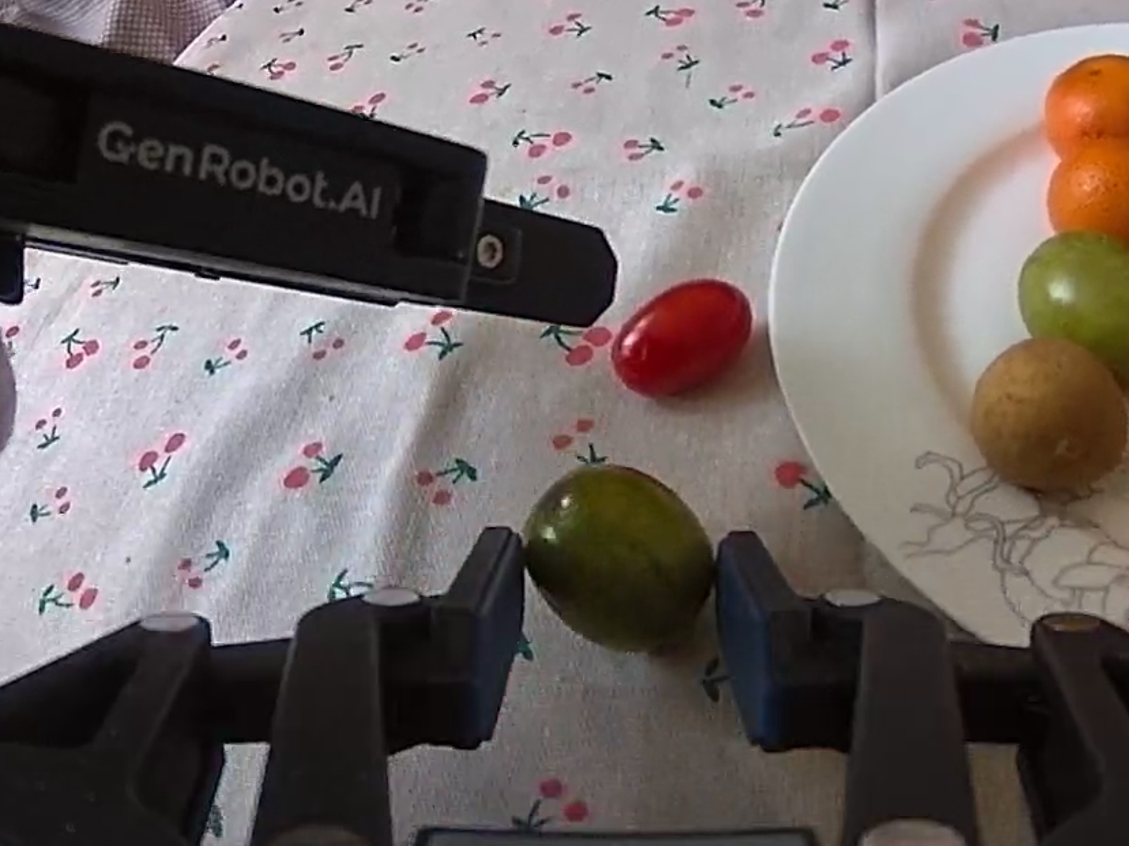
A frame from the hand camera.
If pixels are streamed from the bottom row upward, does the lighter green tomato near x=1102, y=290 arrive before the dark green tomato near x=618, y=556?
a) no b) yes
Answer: a
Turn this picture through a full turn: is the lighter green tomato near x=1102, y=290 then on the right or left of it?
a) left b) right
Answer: b
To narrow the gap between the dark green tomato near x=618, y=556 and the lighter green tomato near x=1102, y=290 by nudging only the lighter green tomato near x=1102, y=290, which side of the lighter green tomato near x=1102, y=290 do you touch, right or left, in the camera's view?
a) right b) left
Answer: a
